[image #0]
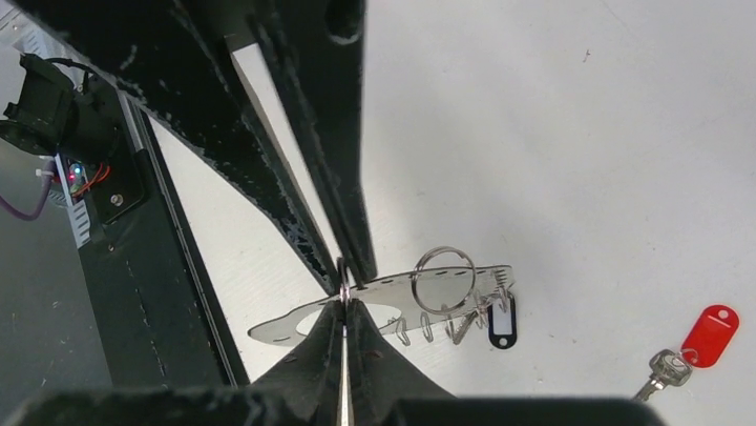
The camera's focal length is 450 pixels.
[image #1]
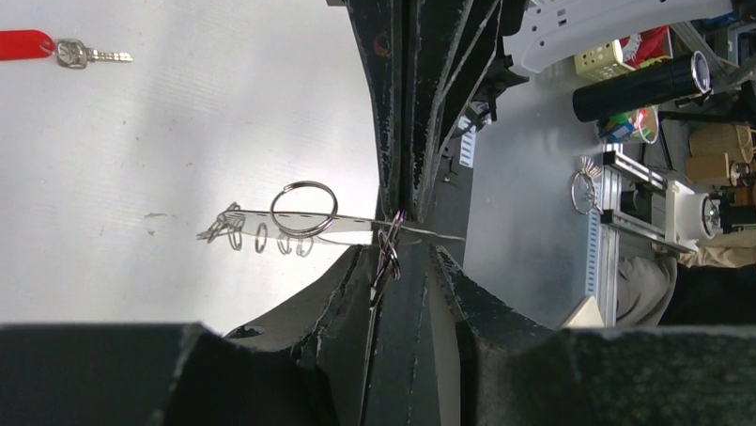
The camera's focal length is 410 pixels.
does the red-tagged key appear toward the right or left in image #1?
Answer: Left
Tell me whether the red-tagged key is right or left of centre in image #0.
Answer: Right
